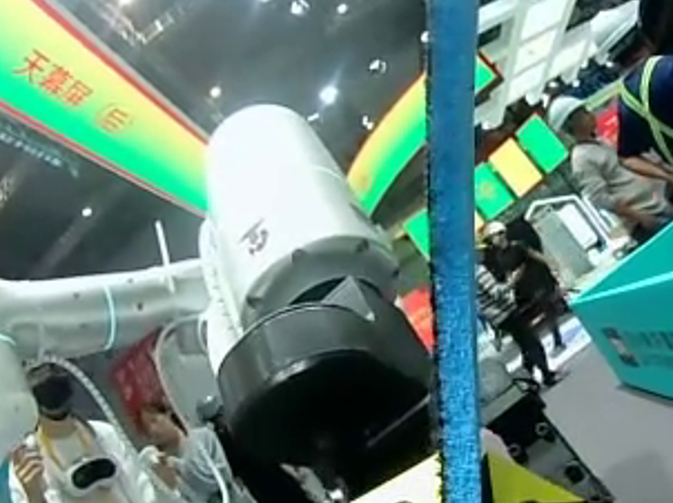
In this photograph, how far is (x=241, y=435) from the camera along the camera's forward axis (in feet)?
0.529

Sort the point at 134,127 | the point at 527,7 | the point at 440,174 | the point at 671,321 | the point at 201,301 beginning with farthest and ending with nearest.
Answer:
the point at 527,7 > the point at 134,127 > the point at 201,301 > the point at 671,321 > the point at 440,174

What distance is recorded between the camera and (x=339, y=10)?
5.946 metres

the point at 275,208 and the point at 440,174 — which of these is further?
the point at 275,208

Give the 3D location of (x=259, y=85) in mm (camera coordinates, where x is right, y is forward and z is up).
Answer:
(-1196, 6461, 2344)

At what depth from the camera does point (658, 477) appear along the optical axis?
0.917 feet

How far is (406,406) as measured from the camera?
0.613 ft

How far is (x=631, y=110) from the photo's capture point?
1474mm

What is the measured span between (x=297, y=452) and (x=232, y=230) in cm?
14.1

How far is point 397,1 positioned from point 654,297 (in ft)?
22.578

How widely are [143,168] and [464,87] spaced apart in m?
7.071

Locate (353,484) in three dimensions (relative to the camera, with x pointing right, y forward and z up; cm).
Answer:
(0.3, 20.0, -10.6)

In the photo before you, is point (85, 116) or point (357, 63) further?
point (357, 63)

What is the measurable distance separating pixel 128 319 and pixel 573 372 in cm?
76.3

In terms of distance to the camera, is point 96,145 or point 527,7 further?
point 527,7

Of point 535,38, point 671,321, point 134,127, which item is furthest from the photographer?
point 535,38

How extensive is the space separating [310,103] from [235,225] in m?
7.124

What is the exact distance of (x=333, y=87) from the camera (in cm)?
697.9

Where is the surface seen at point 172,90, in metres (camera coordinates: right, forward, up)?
(-2.348, 5.978, 2.174)

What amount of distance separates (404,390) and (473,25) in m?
0.147

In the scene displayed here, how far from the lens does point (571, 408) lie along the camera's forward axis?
61.2cm

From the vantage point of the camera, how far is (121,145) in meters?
6.001

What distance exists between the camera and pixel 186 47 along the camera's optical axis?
5589 millimetres
